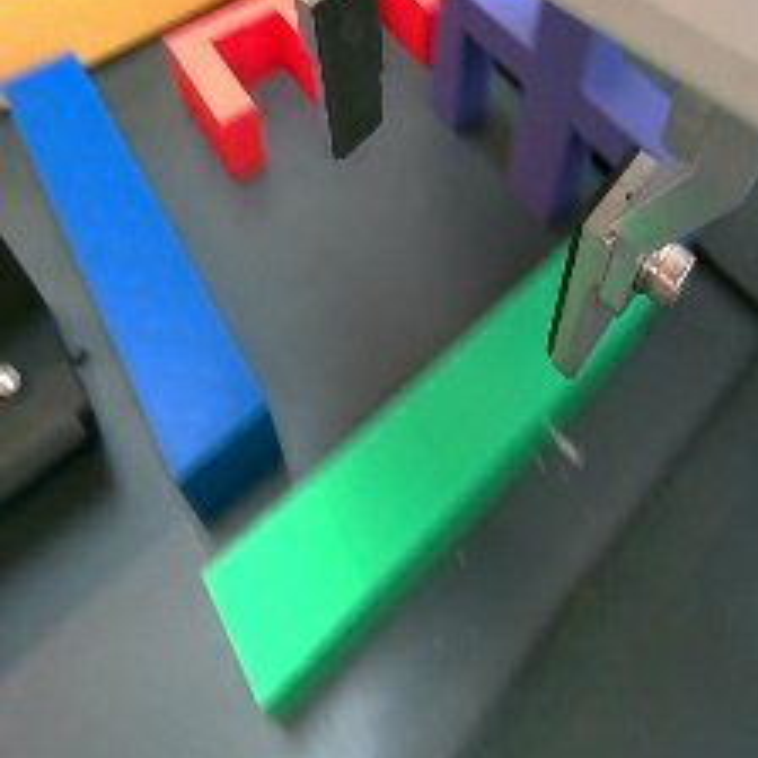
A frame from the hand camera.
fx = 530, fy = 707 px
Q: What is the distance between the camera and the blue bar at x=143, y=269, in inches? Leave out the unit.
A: 8.6
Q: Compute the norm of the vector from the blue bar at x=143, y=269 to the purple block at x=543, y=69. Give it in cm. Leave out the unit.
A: 18.9
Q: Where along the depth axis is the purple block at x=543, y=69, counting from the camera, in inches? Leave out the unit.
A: 9.7
